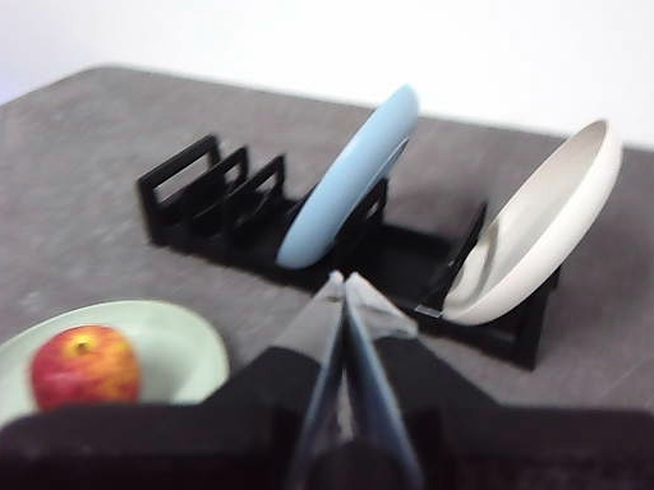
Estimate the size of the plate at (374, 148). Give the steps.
True size ~ 18.0 cm
Edges: (284, 265), (415, 96)
Apparent size = sqrt((415 - 284)**2 + (265 - 96)**2) = 214 px
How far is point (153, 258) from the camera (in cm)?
59.0
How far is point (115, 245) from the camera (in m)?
0.61
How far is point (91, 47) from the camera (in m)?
1.09
